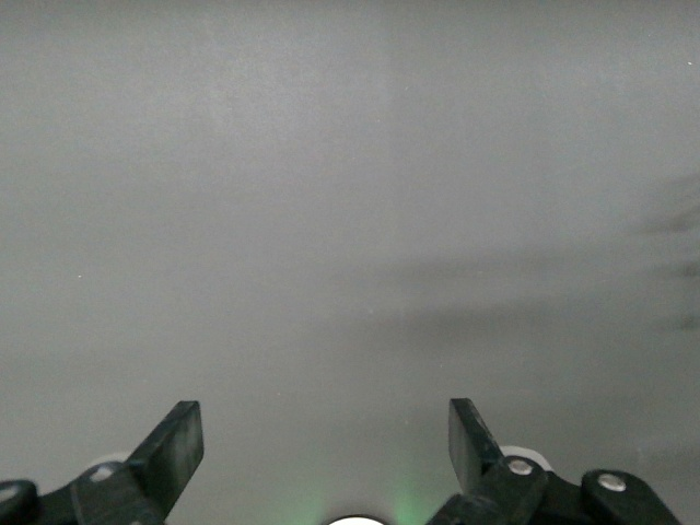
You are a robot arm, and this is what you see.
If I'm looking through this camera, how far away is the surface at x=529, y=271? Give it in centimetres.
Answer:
57.3 centimetres
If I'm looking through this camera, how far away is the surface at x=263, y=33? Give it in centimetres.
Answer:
50.1 centimetres
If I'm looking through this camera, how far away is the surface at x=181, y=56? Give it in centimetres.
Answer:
50.6 centimetres
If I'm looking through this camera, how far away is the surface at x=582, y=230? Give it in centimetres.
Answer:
56.0 centimetres
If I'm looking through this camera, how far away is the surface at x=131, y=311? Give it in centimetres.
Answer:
58.2 centimetres
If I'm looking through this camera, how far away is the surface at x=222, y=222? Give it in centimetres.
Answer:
55.4 centimetres
